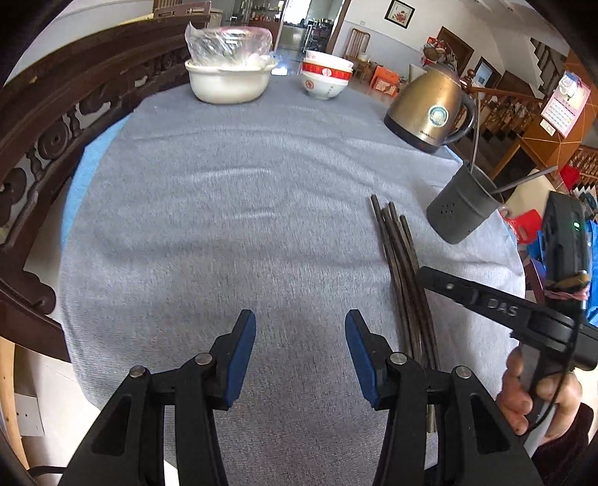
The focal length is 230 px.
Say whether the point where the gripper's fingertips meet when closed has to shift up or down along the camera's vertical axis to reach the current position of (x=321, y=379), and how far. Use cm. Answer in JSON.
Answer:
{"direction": "down", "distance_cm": 5.6}

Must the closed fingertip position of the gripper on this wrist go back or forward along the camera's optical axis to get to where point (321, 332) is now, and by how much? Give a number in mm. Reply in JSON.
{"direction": "forward", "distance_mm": 44}

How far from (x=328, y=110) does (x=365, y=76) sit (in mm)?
4091

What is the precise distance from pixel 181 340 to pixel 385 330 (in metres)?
0.17

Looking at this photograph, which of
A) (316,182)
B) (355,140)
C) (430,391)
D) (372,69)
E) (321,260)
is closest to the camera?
(430,391)

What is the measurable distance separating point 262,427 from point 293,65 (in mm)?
4117

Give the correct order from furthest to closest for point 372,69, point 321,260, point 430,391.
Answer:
point 372,69
point 321,260
point 430,391

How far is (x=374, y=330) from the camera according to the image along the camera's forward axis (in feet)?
0.61

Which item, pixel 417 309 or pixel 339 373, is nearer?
pixel 339 373

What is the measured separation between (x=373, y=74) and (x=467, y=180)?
4.23 m

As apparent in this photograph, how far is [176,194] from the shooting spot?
21.2 cm

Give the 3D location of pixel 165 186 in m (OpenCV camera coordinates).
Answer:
(-0.147, -0.078, 0.215)

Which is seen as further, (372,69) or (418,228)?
(372,69)

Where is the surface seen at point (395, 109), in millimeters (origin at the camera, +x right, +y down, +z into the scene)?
(220, -333, 408)

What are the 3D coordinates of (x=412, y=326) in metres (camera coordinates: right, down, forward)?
(0.106, 0.065, 0.189)

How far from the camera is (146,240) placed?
0.582ft

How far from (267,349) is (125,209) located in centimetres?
20.0

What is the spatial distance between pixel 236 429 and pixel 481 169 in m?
2.92

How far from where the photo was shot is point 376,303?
20.1 centimetres

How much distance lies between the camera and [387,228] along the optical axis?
0.25 m

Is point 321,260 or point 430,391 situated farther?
point 321,260

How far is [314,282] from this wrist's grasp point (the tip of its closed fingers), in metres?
0.07

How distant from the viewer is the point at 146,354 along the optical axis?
12.8 cm

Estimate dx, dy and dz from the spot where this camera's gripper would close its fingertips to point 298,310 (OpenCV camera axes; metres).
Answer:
(0.000, 0.008, 0.049)

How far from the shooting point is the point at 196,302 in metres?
0.16

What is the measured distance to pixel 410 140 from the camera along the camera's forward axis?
0.42m

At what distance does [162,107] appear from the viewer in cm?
30.5
